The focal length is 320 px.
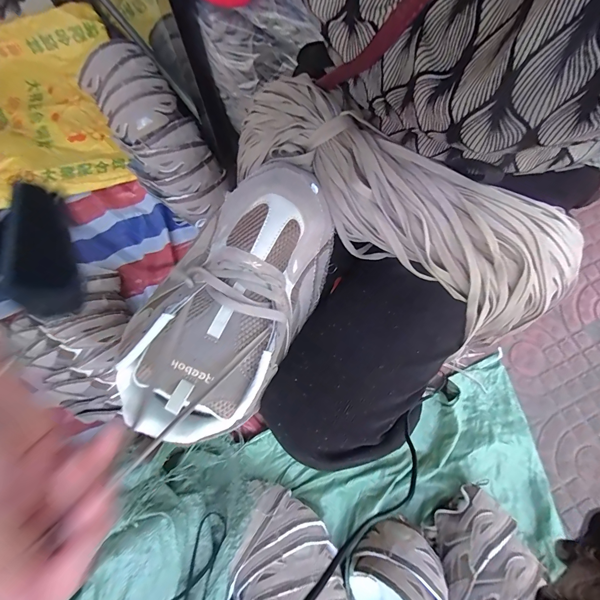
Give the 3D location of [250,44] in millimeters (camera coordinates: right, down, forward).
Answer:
(-75, -392, 496)

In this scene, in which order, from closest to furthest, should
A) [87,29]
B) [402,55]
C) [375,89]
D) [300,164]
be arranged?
[402,55] < [375,89] < [300,164] < [87,29]

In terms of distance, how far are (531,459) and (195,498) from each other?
2.195ft

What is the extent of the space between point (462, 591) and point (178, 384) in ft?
2.014

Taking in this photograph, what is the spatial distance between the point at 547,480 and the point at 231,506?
2.062 ft

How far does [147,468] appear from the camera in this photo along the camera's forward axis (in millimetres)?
554

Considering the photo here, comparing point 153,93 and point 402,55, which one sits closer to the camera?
point 402,55

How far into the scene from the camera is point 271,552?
526 millimetres

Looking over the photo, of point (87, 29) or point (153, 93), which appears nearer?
point (153, 93)

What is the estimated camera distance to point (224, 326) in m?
0.256

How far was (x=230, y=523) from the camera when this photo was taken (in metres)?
0.539

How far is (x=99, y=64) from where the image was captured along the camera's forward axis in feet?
2.273

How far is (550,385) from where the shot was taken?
2.398ft

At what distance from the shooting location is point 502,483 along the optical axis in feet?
2.194

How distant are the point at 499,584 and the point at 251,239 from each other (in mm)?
665

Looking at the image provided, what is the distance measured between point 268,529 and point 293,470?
0.464 ft

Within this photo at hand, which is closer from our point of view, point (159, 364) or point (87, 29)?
point (159, 364)

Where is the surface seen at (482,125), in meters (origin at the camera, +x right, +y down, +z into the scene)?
(0.100, -0.096, 0.178)

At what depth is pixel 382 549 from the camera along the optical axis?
56.7cm

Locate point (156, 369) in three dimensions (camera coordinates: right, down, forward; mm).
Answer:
(-107, 52, 242)

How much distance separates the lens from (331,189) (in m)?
0.297

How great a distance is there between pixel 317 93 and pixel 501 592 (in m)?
0.747

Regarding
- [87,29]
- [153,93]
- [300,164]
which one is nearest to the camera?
[300,164]
